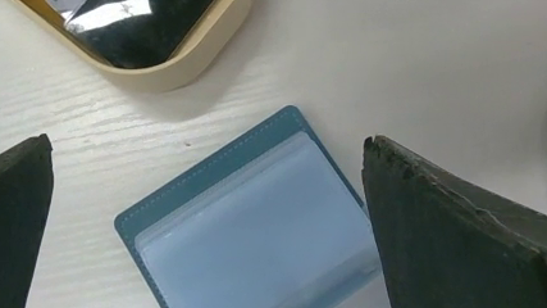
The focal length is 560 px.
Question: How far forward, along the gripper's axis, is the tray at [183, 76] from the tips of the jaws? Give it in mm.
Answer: Around 91 mm

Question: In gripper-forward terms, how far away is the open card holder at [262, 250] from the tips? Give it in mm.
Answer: Around 17 mm

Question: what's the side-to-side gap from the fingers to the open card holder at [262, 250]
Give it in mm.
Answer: 24 mm to the right

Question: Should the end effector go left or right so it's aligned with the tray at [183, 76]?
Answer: Left

